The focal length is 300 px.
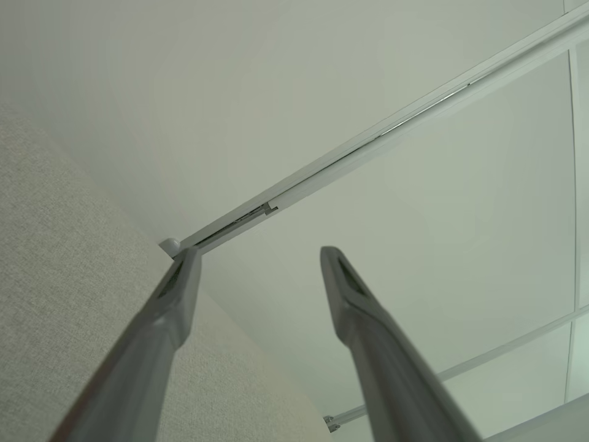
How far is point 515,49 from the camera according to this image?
0.70m

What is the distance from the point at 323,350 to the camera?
1.05 metres

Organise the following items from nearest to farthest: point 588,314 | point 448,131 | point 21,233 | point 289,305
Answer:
point 21,233 < point 448,131 < point 289,305 < point 588,314

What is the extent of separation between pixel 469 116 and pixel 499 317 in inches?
30.92

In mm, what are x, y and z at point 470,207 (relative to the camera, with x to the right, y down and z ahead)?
(490, -36, 878)

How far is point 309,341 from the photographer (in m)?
1.02

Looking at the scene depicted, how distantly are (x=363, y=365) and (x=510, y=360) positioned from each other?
4.954 ft

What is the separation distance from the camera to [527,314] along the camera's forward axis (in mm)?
1152

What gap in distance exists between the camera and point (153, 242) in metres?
0.41

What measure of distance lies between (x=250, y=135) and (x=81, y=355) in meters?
0.55

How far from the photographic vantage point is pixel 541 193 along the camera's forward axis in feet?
2.96

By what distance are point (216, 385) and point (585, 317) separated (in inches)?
57.35

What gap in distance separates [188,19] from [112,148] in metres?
0.30

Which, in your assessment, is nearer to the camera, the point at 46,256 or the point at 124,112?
the point at 46,256

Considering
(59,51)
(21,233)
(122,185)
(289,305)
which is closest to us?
(21,233)

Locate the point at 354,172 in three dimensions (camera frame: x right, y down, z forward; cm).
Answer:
(14.6, -11.9, 76.3)

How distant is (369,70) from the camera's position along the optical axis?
66.4cm

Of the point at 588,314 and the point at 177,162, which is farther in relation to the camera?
the point at 588,314

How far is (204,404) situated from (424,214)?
0.75 meters

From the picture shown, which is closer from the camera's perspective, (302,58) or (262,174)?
(302,58)

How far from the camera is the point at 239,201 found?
739mm

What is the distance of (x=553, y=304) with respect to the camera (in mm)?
1156

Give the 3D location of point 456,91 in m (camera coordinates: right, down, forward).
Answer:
(0.370, -0.298, 0.729)
